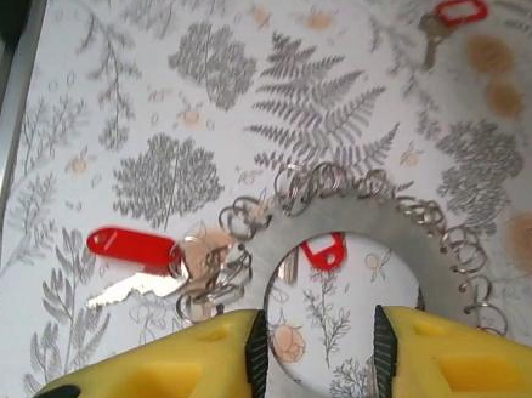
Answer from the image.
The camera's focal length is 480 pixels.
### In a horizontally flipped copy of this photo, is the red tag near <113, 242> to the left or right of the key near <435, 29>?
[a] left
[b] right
b

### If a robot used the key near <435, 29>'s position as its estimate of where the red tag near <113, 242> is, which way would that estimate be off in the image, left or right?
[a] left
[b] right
b

